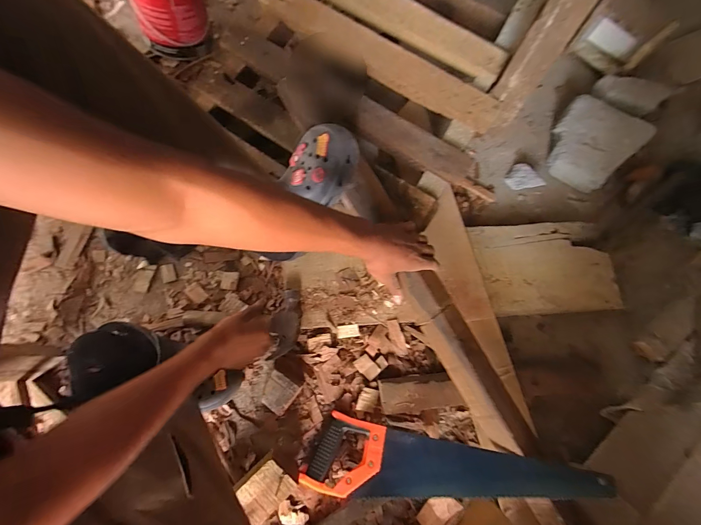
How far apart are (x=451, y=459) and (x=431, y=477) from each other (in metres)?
0.041

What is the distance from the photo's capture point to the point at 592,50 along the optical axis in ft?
2.842

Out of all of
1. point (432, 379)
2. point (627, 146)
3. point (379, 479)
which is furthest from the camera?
point (627, 146)

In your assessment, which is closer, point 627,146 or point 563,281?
point 563,281

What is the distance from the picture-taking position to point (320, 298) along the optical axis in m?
0.627

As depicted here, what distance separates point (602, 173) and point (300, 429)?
0.817 m

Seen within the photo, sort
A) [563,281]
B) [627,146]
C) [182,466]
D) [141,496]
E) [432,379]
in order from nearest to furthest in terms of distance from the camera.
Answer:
1. [141,496]
2. [182,466]
3. [432,379]
4. [563,281]
5. [627,146]

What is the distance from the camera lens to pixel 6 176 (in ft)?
0.585

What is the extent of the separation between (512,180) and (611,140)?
0.719 ft

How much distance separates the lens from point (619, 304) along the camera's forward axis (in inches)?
25.89

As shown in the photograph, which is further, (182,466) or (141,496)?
(182,466)

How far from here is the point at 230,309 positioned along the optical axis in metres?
0.632

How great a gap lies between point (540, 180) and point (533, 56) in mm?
281

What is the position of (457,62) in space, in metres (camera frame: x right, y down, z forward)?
(0.202, -0.377, 0.622)

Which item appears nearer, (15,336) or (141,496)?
(141,496)

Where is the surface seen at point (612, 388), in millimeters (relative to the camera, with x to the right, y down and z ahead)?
(491, 236, 618)

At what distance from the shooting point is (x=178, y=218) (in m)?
0.259

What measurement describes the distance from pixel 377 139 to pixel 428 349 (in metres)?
0.407

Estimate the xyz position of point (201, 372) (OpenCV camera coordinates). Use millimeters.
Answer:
(-195, 144, 434)

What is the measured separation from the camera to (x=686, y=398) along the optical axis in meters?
0.569

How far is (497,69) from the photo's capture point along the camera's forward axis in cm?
60.2

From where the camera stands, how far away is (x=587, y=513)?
0.531 meters

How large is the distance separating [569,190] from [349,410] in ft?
2.279
